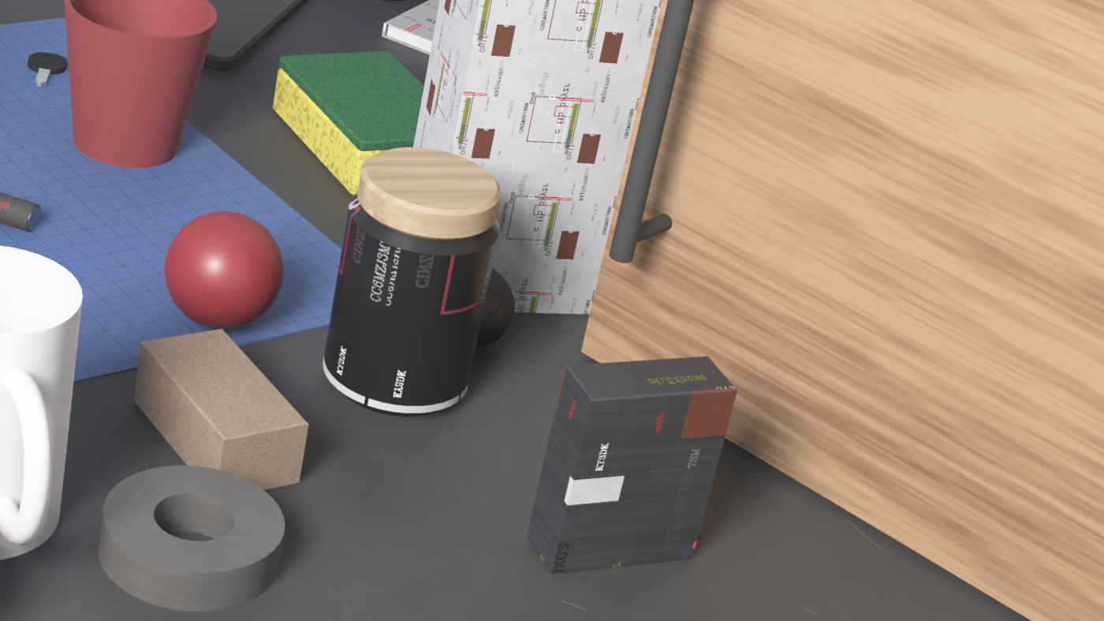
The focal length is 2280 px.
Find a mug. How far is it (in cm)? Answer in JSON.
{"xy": [34, 394], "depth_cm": 82.3}
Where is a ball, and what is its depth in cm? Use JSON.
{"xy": [224, 270], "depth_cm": 102.1}
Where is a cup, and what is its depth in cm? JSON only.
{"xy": [134, 75], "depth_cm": 114.2}
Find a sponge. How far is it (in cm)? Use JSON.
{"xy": [348, 107], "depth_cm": 121.6}
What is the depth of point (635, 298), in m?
1.066
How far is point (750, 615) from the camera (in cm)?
94.1
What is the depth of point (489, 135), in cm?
106.7
